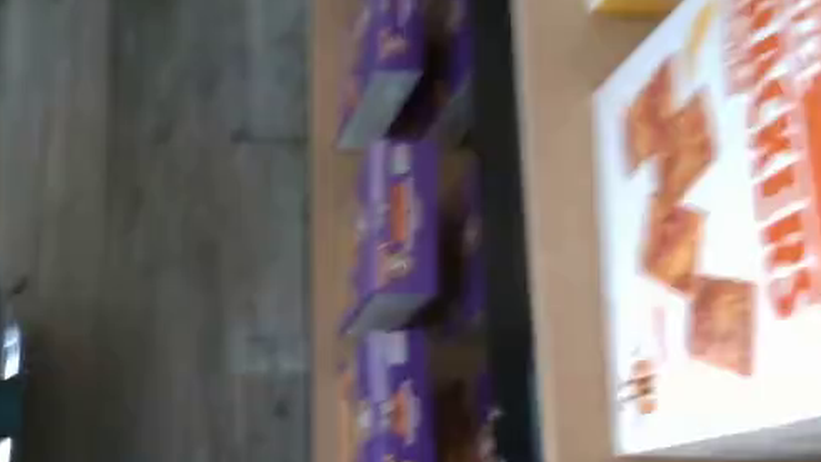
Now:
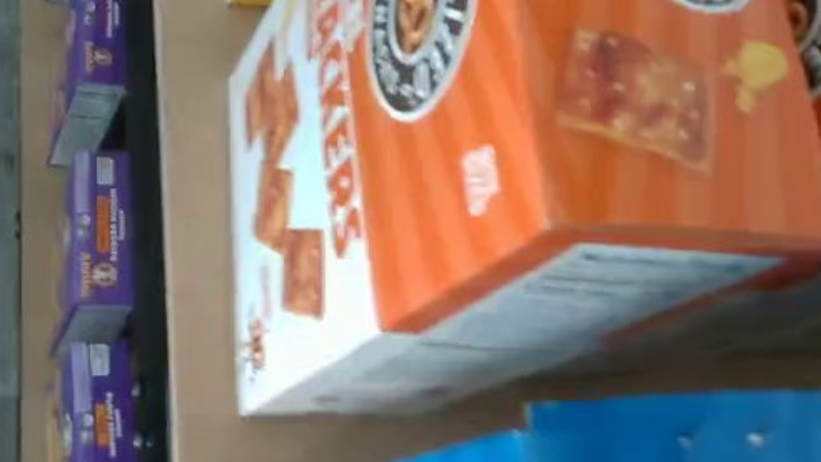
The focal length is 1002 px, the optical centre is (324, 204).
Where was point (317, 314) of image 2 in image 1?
[744, 371]
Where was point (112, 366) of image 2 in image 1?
[410, 355]
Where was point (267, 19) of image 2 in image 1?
[658, 36]
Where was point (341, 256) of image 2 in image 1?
[784, 316]
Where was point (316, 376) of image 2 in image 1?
[736, 440]
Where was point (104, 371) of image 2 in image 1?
[401, 359]
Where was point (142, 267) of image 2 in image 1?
[496, 288]
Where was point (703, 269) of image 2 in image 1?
out of view
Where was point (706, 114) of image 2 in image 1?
out of view
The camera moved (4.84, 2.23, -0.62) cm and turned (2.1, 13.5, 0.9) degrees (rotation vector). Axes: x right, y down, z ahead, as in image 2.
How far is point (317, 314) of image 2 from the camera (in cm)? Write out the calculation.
Match in image 1: (744, 371)
Lens distortion: small
With the camera's turn undone = (744, 371) rotated by (-2.1, -13.5, -0.9) degrees = (491, 392)
Parallax in x = 491 − 317 = 174 px
Pixels from centre = 491 − 324 = 167 px
Depth = (focal length × move right − pixels from centre × move ahead) ÷ parallax = (1002 × 4.84 − 167 × (-0.62)) ÷ 174 = (4849.68 − (-103.54)) ÷ 174 = 4953.22 ÷ 174 = 28.5 cm
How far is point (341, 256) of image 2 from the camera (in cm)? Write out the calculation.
Match in image 1: (784, 316)
Lens distortion: small
With the camera's turn undone = (784, 316) rotated by (-2.1, -13.5, -0.9) degrees = (525, 339)
Parallax in x = 525 − 341 = 184 px
Pixels from centre = 525 − 324 = 201 px
Depth = (focal length × move right − pixels from centre × move ahead) ÷ parallax = (1002 × 4.84 − 201 × (-0.62)) ÷ 184 = (4849.68 − (-124.62)) ÷ 184 = 4974.3 ÷ 184 = 27.0 cm
